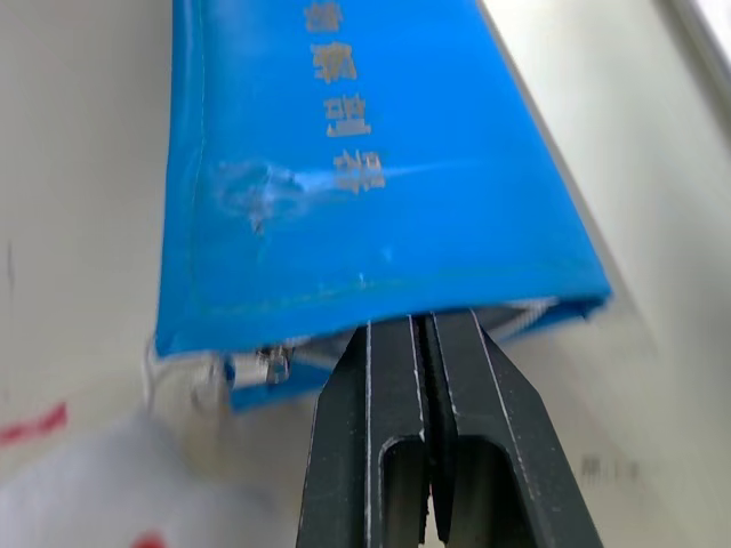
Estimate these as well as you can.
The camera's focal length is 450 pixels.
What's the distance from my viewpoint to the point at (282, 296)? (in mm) 83 millimetres.
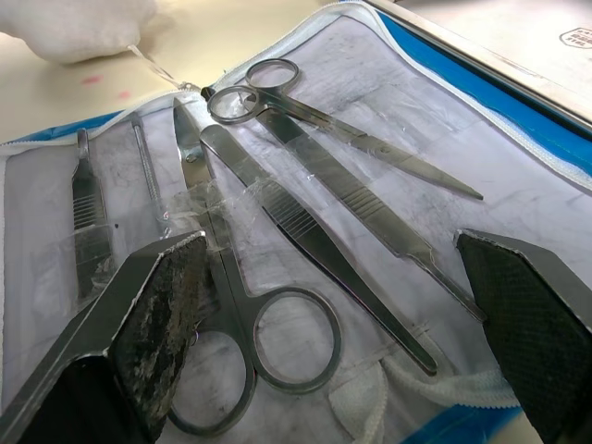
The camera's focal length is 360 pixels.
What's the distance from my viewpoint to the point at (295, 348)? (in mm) 87 millimetres.
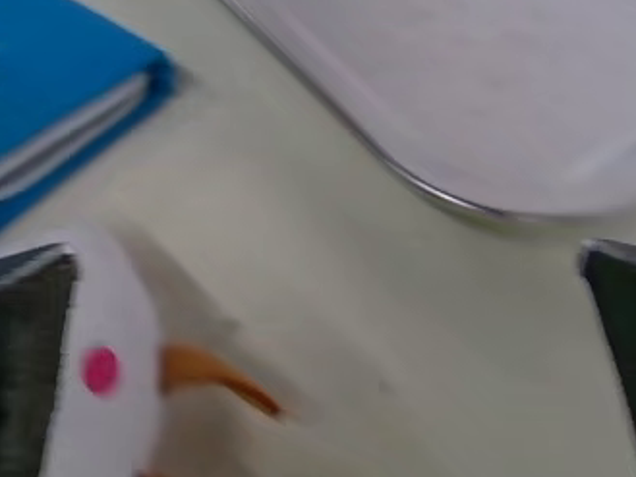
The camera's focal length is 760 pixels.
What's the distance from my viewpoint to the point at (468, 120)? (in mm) 245 millimetres.
